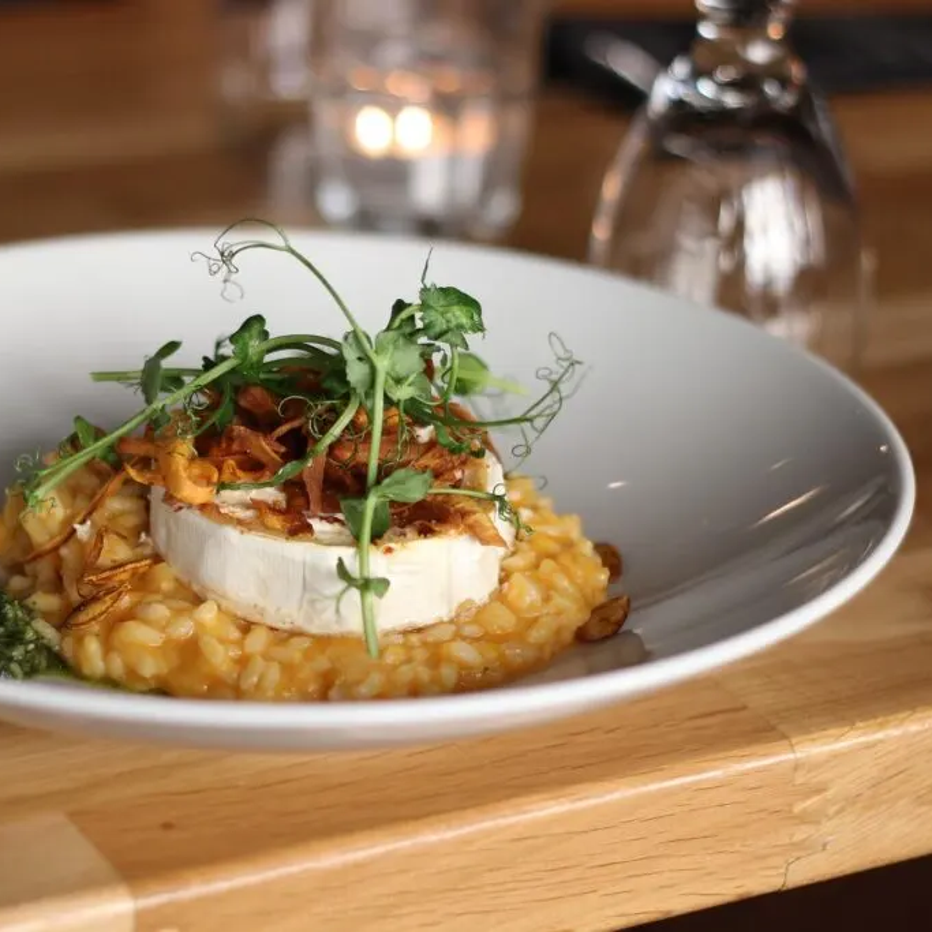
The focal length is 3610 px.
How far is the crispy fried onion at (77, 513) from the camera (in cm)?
85.3
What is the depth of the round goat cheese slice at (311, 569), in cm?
82.7
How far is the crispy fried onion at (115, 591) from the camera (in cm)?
83.6
